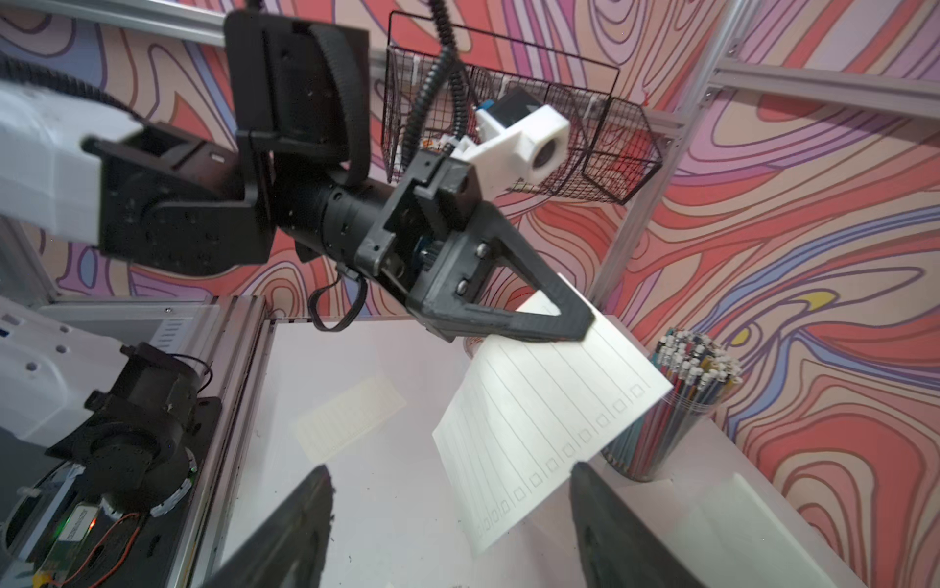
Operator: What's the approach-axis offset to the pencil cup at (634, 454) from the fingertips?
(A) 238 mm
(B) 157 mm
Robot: A
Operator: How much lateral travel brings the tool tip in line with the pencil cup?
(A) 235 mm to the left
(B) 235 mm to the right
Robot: B
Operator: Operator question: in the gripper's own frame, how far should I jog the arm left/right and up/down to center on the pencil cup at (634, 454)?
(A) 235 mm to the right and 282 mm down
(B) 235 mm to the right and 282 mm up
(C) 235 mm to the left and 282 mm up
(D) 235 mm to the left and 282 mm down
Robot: A
